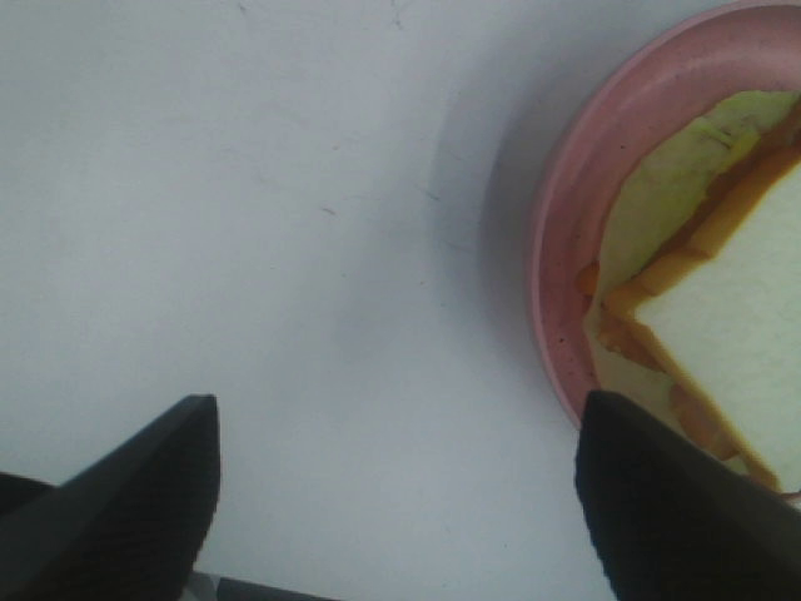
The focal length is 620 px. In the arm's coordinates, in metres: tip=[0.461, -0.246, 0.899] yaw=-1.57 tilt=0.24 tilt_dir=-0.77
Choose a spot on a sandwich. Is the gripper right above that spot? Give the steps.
Sandwich: pixel (739, 314)
Where the gripper would land: (332, 284)
Error right in the image: about 0.151 m
Error up in the image: about -0.004 m
Image right, in the arm's axes = (cos(yaw), sin(yaw)) = (cos(-1.57), sin(-1.57)) = (0.001, -1.000)
Image up, in the arm's axes = (-sin(yaw), cos(yaw)) = (1.000, 0.001)
Move = error right * image right + error up * image up = 0.151 * (0.001, -1.000) + (-0.004) * (1.000, 0.001) = (-0.004, -0.151) m
Goal = tip + move = (0.461, -0.246) + (-0.004, -0.151) = (0.457, -0.397) m
Distance to move = sqrt((-0.004)^2 + (-0.151)^2) = 0.151 m
Lined up (within 0.02 m)? 0.151 >= 0.02, so no
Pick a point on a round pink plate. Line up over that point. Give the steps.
Round pink plate: pixel (563, 226)
Where the gripper would land: (332, 284)
Error right in the image: about 0.099 m
Error up in the image: about 0.025 m
Image right, in the arm's axes = (cos(yaw), sin(yaw)) = (cos(-1.57), sin(-1.57)) = (0.001, -1.000)
Image up, in the arm's axes = (-sin(yaw), cos(yaw)) = (1.000, 0.001)
Move = error right * image right + error up * image up = 0.099 * (0.001, -1.000) + 0.025 * (1.000, 0.001) = (0.025, -0.099) m
Goal = tip + move = (0.461, -0.246) + (0.025, -0.099) = (0.486, -0.345) m
Distance to move = sqrt(0.025^2 + (-0.099)^2) = 0.102 m
Lined up already (within 0.02 m)? 0.102 >= 0.02, so no
